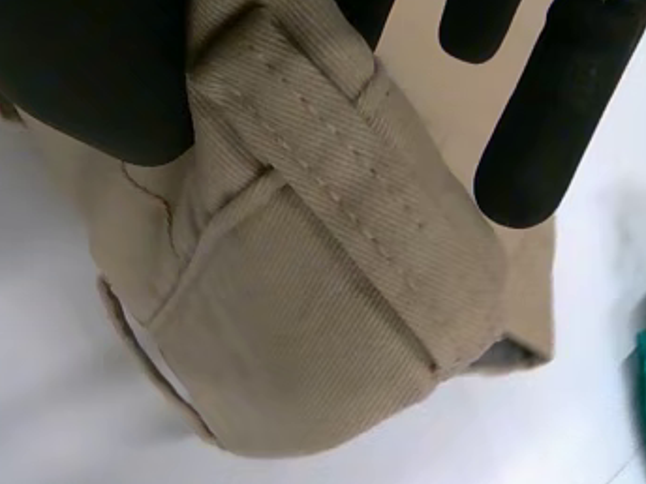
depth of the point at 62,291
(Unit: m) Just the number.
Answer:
0.233
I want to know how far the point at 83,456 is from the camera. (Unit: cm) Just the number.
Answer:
23.4
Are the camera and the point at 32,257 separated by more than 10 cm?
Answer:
yes
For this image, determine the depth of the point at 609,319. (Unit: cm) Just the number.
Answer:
41.0
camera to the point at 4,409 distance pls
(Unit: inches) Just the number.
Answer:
8.7
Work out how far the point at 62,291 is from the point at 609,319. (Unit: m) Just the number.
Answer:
0.298
